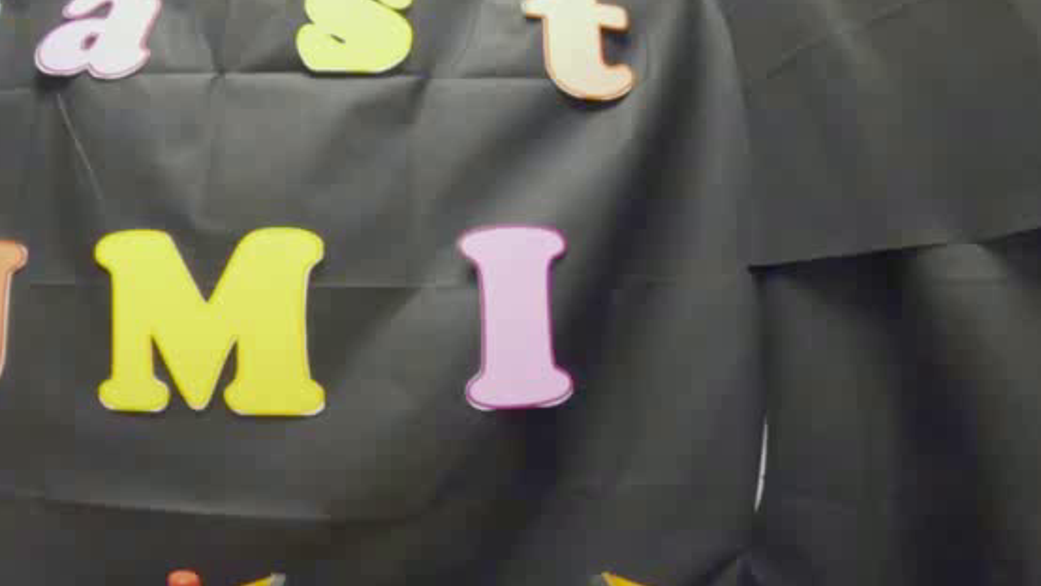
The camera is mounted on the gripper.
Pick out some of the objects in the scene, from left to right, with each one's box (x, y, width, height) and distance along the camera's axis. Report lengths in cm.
- yellow letter M: [94, 227, 231, 190], 86.1 cm
- purple letter I: [458, 225, 115, 184], 90.2 cm

